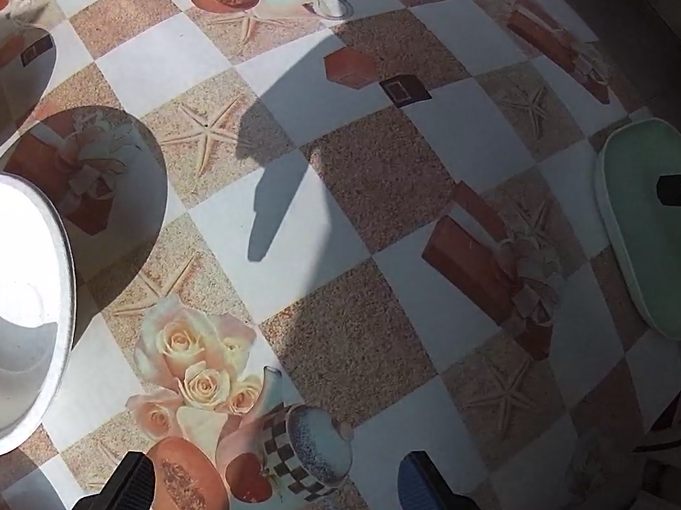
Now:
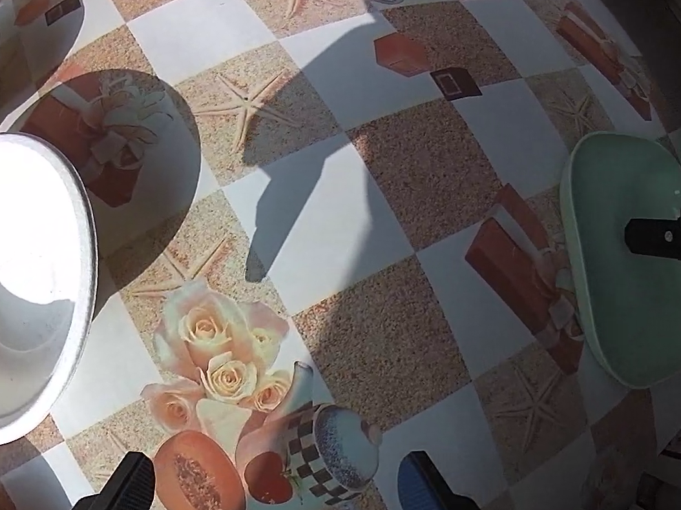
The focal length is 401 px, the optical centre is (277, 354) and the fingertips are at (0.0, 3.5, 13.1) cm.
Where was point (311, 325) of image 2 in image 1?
[277, 331]
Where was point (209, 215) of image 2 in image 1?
[178, 237]
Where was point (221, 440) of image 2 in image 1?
[201, 445]
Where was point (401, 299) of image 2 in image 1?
[361, 301]
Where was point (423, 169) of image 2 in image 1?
[375, 176]
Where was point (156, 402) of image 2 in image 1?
[140, 412]
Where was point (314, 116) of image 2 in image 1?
[269, 136]
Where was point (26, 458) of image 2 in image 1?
[24, 472]
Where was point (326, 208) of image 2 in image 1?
[285, 221]
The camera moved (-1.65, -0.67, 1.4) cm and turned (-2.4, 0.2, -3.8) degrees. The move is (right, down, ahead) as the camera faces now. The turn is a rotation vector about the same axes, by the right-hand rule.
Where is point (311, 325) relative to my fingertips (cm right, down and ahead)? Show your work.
Match in image 1: (277, 331)
Lens distortion: small
With the camera's turn undone = (277, 331) rotated by (2.4, -0.2, 3.8) degrees = (278, 314)
Shift in x = 278 - 311 = -33 px
Pixels from centre = 278 - 277 = 1 px
Depth = (focal length · move right - pixels from centre · move ahead) / shift = (401 · (-1.65) - 1 · 1.4) / (-33) = (-661.65 - 1.4) / (-33) = -663.05 / (-33) = 20.1 cm
Right of the camera = (x - centre x) · depth / focal length = (311 - 277) · 20.1 / 401 = 1.7 cm
Down from the camera = (y - centre y) · depth / focal length = (325 - 354) · 20.1 / 401 = -1.5 cm
Offset = (right, down, depth) - fingertips = (1.7, -1.5, 20.1) - (0.0, 3.5, 13.1) = (1.7, -5.0, 7.0) cm
Between the fingers? no
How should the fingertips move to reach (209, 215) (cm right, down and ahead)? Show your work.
Match in image 1: (178, 237)
Lens distortion: too large to triangulate
Estimated depth ≈ 19.3 cm
Right of the camera ≈ -3.4 cm
Down from the camera ≈ -7.1 cm
Offset = (right, down, depth) - fingertips = (-3.4, -7.1, 19.3) - (0.0, 3.5, 13.1) = (-3.4, -10.6, 6.2) cm
Between the fingers? no
